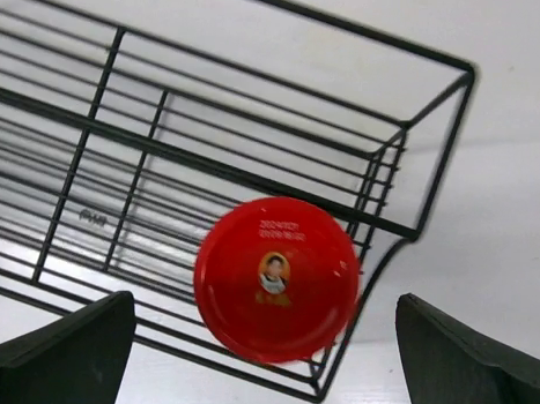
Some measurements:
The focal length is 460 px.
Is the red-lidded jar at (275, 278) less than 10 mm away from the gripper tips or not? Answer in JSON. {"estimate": false}
